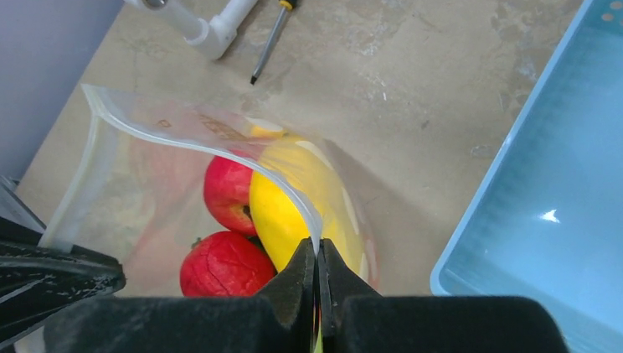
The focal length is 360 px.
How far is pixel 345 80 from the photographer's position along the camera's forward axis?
404 millimetres

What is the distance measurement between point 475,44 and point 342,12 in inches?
6.00

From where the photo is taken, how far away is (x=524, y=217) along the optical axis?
323mm

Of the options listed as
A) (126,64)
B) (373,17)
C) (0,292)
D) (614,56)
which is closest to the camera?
(0,292)

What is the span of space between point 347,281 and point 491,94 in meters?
0.327

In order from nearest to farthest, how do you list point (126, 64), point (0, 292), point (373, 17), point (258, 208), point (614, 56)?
point (0, 292)
point (258, 208)
point (614, 56)
point (373, 17)
point (126, 64)

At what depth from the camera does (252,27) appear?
0.457 m

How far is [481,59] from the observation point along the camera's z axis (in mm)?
360

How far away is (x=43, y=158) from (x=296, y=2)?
0.436 m

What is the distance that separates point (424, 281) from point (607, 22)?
0.935 feet

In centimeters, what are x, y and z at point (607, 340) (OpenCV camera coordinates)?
(24.4, 13.4, 28.8)

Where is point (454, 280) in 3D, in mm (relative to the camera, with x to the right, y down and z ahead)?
(127, 92, 318)

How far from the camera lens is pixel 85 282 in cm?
17.2

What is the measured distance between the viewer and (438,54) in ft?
1.230

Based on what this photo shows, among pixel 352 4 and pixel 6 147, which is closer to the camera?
pixel 352 4

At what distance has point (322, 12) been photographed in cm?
42.8

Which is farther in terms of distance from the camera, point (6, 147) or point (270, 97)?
point (6, 147)

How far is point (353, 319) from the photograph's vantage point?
3.7 cm

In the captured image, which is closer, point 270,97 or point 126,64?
point 270,97

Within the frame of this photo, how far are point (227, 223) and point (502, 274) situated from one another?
9.68 inches

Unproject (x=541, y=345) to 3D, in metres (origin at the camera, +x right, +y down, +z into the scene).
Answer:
(0.020, 0.015, 0.030)

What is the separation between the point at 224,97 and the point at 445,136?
265 millimetres

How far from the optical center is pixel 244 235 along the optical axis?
0.283 metres
